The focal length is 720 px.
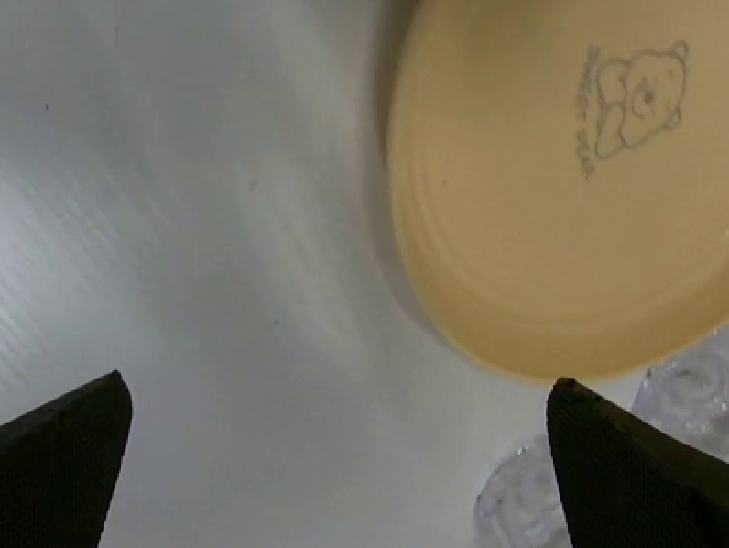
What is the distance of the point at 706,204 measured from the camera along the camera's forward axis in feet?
0.925

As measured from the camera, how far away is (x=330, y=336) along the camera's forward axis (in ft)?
0.783

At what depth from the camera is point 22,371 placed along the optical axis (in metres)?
0.200

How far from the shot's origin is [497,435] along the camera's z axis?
0.301 m

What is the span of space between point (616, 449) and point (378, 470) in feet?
0.607

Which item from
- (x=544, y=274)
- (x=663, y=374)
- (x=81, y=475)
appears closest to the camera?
(x=81, y=475)

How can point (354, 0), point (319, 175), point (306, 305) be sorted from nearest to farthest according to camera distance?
1. point (354, 0)
2. point (319, 175)
3. point (306, 305)

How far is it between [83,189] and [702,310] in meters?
0.230

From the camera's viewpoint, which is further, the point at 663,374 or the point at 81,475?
the point at 663,374

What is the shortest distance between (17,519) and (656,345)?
24.2 centimetres

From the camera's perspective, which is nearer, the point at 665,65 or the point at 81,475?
the point at 81,475

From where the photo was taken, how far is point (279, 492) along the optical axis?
26.4 cm

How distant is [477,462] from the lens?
30.5 cm

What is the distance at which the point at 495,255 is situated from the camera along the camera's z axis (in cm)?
24.8

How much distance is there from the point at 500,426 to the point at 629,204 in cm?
10.4

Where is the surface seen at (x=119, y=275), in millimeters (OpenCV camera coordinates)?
(-67, 1, 198)

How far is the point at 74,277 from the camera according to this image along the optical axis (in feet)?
0.632

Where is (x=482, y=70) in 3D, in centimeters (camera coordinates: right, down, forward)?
(3.4, -5.9, 21.1)

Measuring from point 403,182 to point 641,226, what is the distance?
0.114 m

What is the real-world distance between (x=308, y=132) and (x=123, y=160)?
5.0cm

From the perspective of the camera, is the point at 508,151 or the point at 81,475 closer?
the point at 81,475

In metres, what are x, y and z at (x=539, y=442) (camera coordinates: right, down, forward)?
(0.077, 0.074, 0.313)

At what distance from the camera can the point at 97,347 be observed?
20.6 cm
